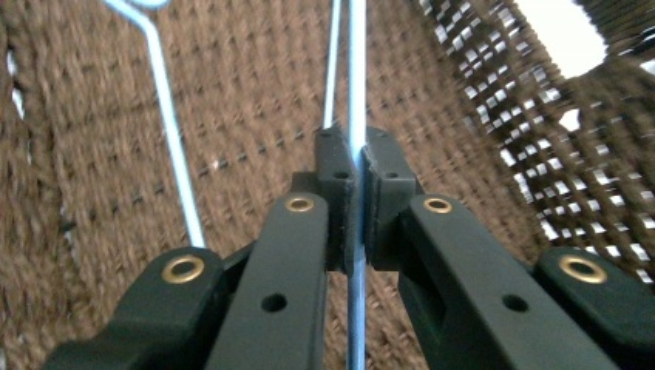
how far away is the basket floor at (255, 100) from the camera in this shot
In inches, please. 8 in.
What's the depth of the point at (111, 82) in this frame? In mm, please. 177 mm.
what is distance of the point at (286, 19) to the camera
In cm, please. 22 cm.
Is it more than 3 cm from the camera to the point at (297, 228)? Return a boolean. True
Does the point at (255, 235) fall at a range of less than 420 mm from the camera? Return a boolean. True
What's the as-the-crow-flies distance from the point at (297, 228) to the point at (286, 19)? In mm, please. 187 mm.
